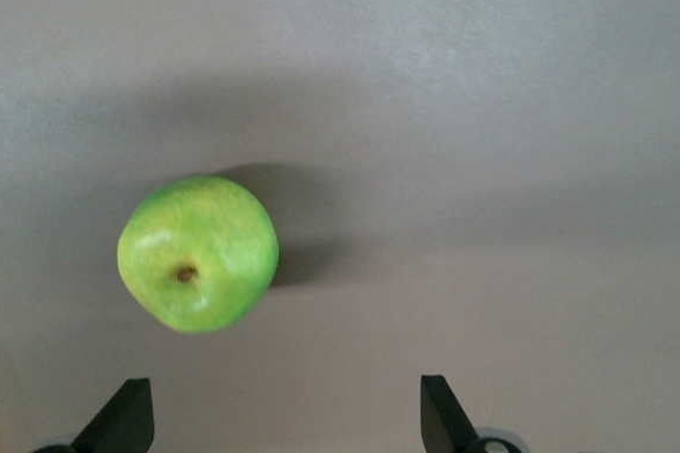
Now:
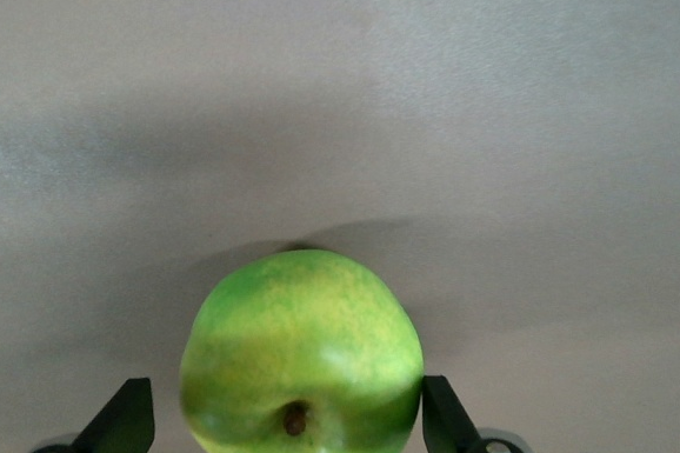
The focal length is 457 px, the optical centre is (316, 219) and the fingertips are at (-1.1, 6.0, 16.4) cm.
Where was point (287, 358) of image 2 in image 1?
[176, 232]
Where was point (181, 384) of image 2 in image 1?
[118, 251]
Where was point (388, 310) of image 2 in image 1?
[248, 211]
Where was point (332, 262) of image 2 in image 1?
[218, 182]
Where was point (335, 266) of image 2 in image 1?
[219, 184]
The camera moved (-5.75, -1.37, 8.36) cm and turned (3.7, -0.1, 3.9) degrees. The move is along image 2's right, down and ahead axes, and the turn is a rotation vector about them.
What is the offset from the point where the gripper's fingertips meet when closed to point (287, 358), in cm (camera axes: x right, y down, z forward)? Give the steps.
Match in image 1: (176, 232)
Lens distortion: small
With the camera's turn undone = (176, 232) rotated by (-3.7, 0.1, -3.9) degrees = (178, 271)
Shift in x = 178 - 287 = -109 px
Pixels from centre = 178 - 316 = -138 px
Depth = (focal length · move right - pixels from centre · move ahead) / shift = (457 · (-5.75) - (-138) · 8.36) / (-109) = (-2627.75 - (-1153.68)) / (-109) = -1474.07 / (-109) = 13.5 cm
Right of the camera = (x - centre x) · depth / focal length = (287 - 316) · 13.5 / 457 = -0.9 cm
Down from the camera = (y - centre y) · depth / focal length = (358 - 219) · 13.5 / 457 = 4.1 cm
From the fingertips = (right, down, depth) - fingertips = (-0.9, 4.1, 13.5) - (-1.1, 6.0, 16.4) = (0.2, -1.9, -2.9) cm
Between the fingers? no
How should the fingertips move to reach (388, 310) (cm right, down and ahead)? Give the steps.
Match in image 1: (248, 211)
Lens distortion: small
With the camera's turn undone = (248, 211) rotated by (-3.7, 0.1, -3.9) degrees = (249, 245)
Shift in x = 249 - 388 = -139 px
Pixels from centre = 249 - 316 = -67 px
Depth = (focal length · move right - pixels from centre · move ahead) / shift = (457 · (-5.75) - (-67) · 8.36) / (-139) = (-2627.75 - (-560.12)) / (-139) = -2067.63 / (-139) = 14.9 cm
Right of the camera = (x - centre x) · depth / focal length = (388 - 316) · 14.9 / 457 = 2.3 cm
Down from the camera = (y - centre y) · depth / focal length = (310 - 219) · 14.9 / 457 = 3.0 cm
From the fingertips = (right, down, depth) - fingertips = (2.3, 3.0, 14.9) - (-1.1, 6.0, 16.4) = (3.4, -3.0, -1.5) cm
Between the fingers? no
